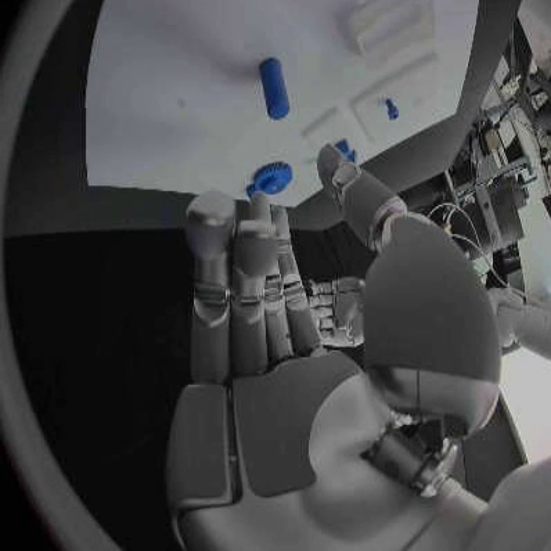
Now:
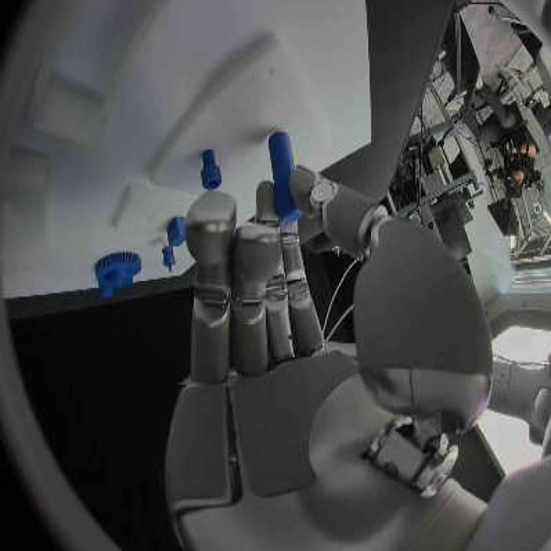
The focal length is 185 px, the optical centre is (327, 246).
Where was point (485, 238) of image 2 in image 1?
[538, 228]
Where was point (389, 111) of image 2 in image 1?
[469, 95]
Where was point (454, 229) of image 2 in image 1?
[509, 212]
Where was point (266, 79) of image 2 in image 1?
[426, 71]
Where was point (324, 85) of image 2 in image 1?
[444, 77]
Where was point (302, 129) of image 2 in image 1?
[427, 99]
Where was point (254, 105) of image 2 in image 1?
[417, 82]
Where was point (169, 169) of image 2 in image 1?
[364, 103]
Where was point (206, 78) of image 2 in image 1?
[407, 63]
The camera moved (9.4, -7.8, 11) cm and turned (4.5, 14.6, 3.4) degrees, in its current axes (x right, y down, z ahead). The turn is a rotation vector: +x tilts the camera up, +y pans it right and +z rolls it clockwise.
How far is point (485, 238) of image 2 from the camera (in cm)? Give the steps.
Same point in image 1: (538, 228)
Lens distortion: too large to triangulate
Depth by eye ≈ 269.3 cm
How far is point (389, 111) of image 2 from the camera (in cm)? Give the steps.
Same point in image 1: (469, 95)
Lens distortion: too large to triangulate
Depth by eye ≈ 17.5 cm
